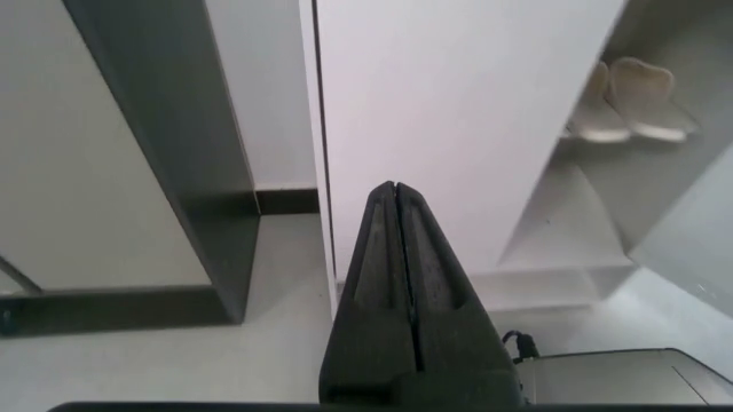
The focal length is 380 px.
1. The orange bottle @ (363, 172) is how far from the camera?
not in frame
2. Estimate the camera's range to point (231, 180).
69.9 centimeters
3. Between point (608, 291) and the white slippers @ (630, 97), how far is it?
38.9 centimeters
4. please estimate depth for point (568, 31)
35.4 centimeters
